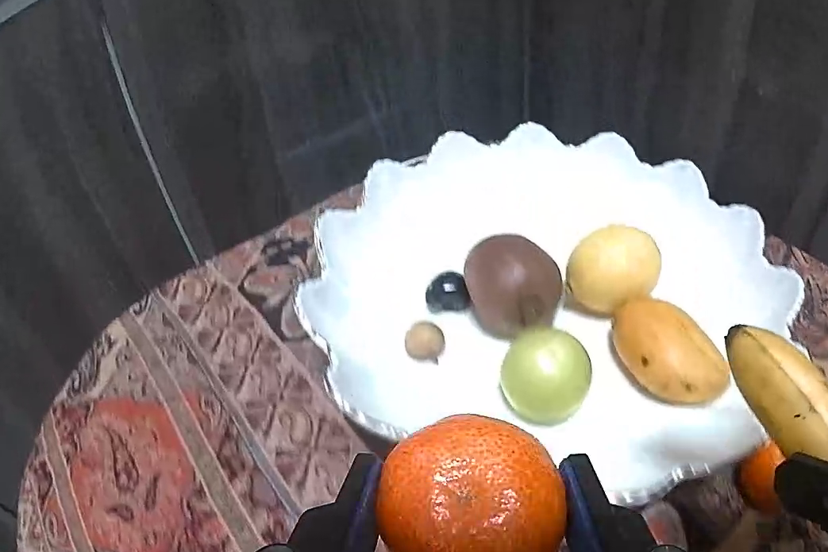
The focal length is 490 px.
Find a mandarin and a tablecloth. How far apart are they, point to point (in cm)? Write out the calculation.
Mandarin: pixel (471, 505), depth: about 9.7 cm
Tablecloth: pixel (159, 485), depth: about 23.7 cm
Gap across the image: about 19.0 cm
Depth gap = 23.7 - 9.7 = 14.0 cm
Total distance = sqrt(gap across the image^2 + depth gap^2) = sqrt(19.0^2 + 14.0^2) = 23.6 cm
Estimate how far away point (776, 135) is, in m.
0.349
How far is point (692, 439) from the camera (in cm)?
22.8
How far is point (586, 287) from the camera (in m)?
0.282
